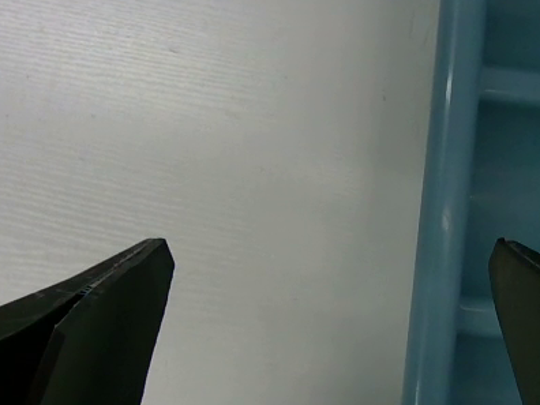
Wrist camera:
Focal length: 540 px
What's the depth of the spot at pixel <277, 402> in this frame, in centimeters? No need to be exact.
Its depth is about 32cm.
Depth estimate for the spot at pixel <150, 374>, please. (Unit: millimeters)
320mm from the camera.
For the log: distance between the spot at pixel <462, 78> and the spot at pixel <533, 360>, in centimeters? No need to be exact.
roughly 14cm
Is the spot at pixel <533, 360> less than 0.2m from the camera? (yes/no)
yes
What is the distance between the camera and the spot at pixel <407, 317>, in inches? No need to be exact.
The depth is 12in.
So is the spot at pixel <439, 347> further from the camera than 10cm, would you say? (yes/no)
yes
